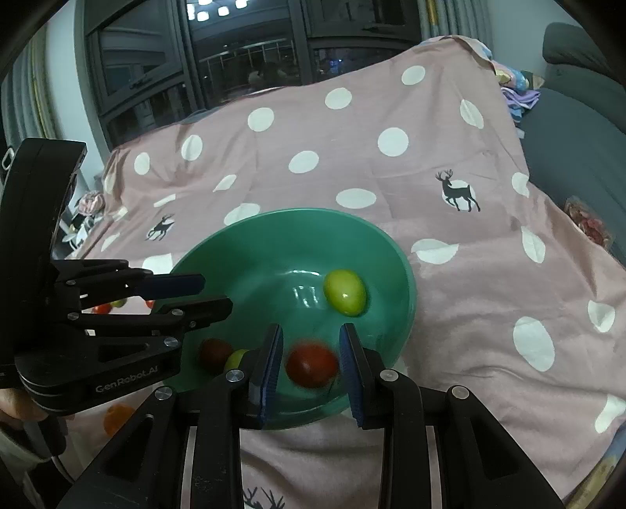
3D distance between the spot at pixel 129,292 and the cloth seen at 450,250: 326 millimeters
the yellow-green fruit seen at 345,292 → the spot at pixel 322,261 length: 56 millimeters
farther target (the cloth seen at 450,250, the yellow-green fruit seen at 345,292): the cloth
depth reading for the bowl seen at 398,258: 171 millimeters
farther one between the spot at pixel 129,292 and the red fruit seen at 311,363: the spot at pixel 129,292
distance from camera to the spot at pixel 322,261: 260 millimeters
